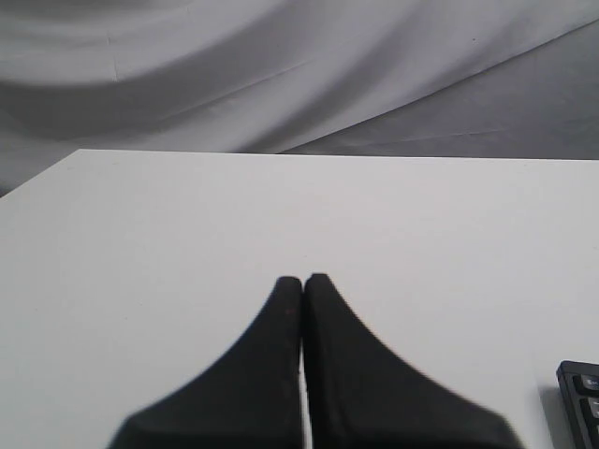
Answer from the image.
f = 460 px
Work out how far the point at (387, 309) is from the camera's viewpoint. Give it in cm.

37.5 centimeters

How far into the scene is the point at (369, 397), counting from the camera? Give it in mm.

63 millimeters

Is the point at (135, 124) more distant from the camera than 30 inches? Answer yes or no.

Yes

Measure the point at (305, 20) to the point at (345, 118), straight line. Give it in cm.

25.2 centimeters

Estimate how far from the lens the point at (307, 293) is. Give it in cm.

10.4 centimeters

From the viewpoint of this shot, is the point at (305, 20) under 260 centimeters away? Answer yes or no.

Yes

